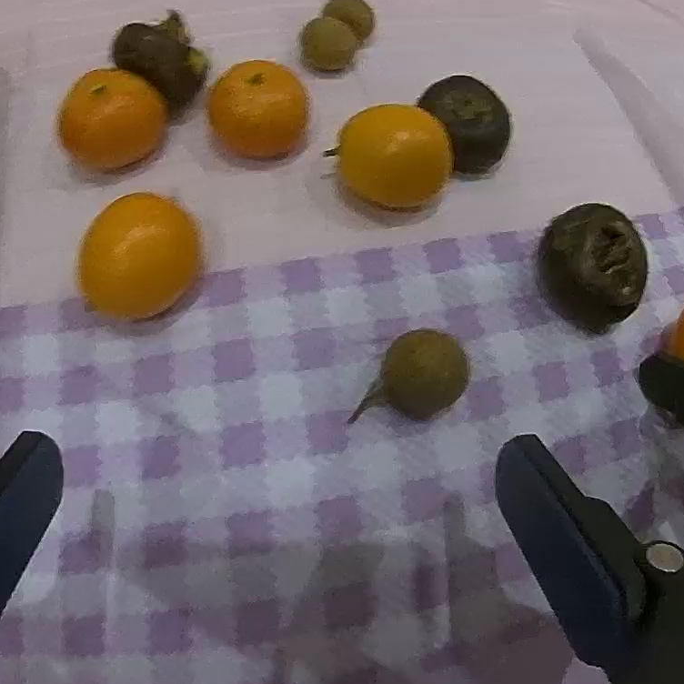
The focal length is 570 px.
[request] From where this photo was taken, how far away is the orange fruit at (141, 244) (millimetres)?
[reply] 160
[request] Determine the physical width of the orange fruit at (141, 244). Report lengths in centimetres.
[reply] 3.8
